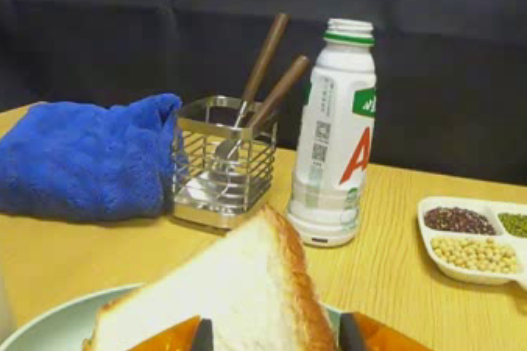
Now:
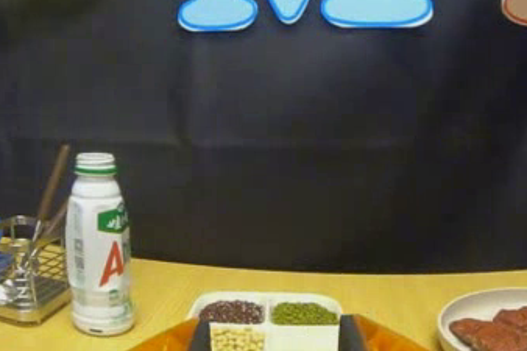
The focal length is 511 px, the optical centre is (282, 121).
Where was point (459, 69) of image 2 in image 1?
out of view
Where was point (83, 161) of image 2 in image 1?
[336, 26]
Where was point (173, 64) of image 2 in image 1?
out of view
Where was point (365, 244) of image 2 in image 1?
out of view
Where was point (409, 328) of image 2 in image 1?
out of view
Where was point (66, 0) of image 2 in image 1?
out of view
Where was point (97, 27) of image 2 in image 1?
out of view
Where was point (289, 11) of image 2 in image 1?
out of view
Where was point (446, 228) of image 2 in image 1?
out of view
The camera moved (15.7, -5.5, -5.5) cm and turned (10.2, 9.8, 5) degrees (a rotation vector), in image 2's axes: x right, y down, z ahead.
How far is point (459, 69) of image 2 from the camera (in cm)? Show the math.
In image 1: out of view, so can't triangulate
Depth ≈ 69.1 cm
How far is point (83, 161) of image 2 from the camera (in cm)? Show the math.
In image 1: (336, 26)
Lens distortion: too large to triangulate
Depth ≈ 45.7 cm
